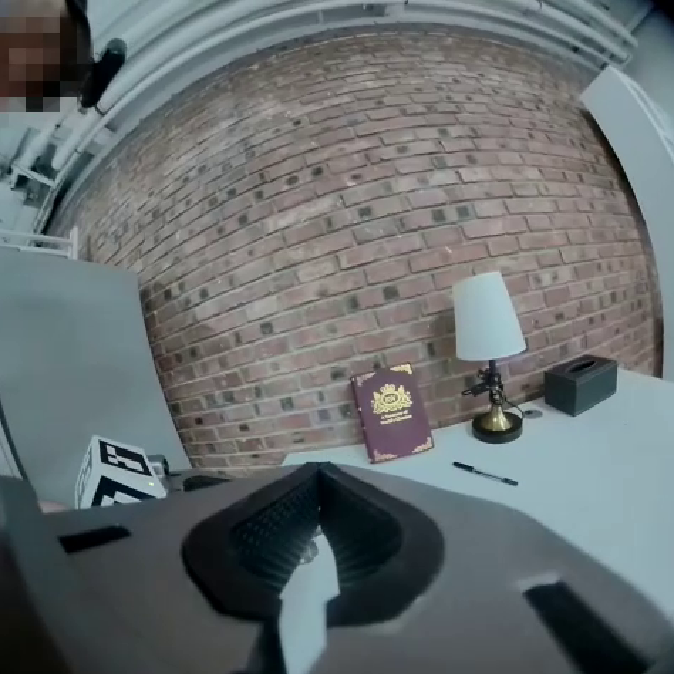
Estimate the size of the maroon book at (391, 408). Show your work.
Physical size ≈ 21.0 cm
Edge pixels: (382, 370), (402, 455)
Size in the image = √((402 - 382)² + (455 - 370)²) = 87 px
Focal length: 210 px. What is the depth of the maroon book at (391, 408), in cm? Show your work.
Distance = focal length · physical size / size in the image = 210 · 21.0 / 87 = 50.7 cm
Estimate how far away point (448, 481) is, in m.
0.352
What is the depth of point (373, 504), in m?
0.067
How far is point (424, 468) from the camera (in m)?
0.415
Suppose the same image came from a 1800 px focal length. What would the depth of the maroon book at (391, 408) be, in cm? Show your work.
Distance = focal length · physical size / size in the image = 1800 · 21.0 / 87 = 434.5 cm
